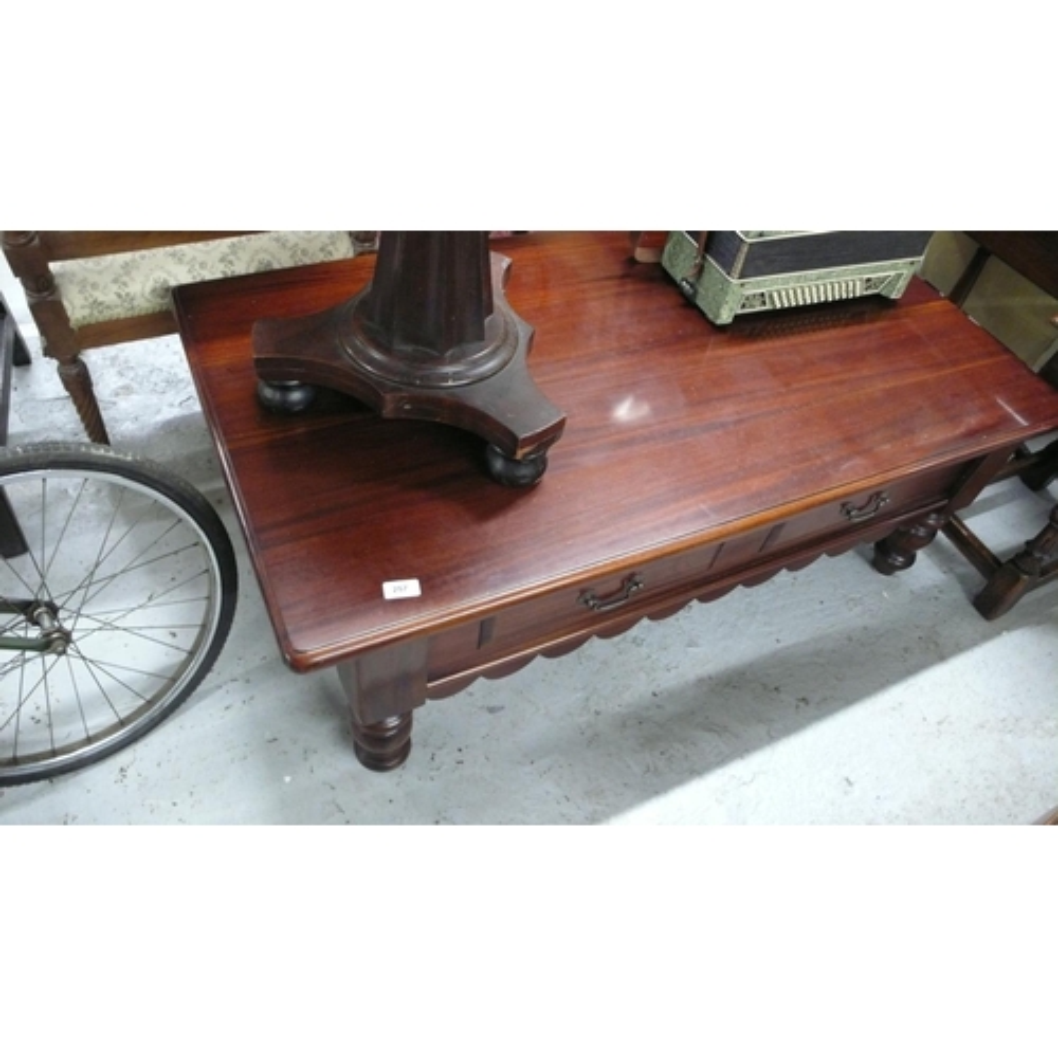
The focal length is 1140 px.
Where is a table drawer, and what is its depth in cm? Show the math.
Pixel: (684, 576)
Endpoints: (430, 661), (959, 479)
Apparent size = √((959 - 430)² + (661 - 479)²) = 559 px
Real size ≈ 88.9 cm
Distance from the camera = focal length × real size / apparent size = 1140 × 88.9 / 559 = 181.3 cm
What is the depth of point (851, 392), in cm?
182.7
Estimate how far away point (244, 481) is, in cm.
156.3
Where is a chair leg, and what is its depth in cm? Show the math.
Pixel: (83, 398)
Endpoints: (68, 360), (102, 443)
Apparent size = √((102 - 68)² + (443 - 360)²) = 90 px
Real size ≈ 15.4 cm
Distance from the camera = focal length × real size / apparent size = 1140 × 15.4 / 90 = 195.1 cm
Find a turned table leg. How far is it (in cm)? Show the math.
Pixel: (384, 701)
Endpoints: (373, 771), (396, 646)
Apparent size = √((396 - 373)² + (771 - 646)²) = 127 px
Real size ≈ 18.6 cm
Distance from the camera = focal length × real size / apparent size = 1140 × 18.6 / 127 = 167.0 cm
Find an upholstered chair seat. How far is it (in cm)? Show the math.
Pixel: (180, 267)
Endpoints: (60, 295), (348, 235)
Apparent size = √((348 - 60)² + (295 - 235)²) = 294 px
Real size ≈ 48.4 cm
Distance from the camera = focal length × real size / apparent size = 1140 × 48.4 / 294 = 187.7 cm
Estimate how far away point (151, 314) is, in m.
1.933
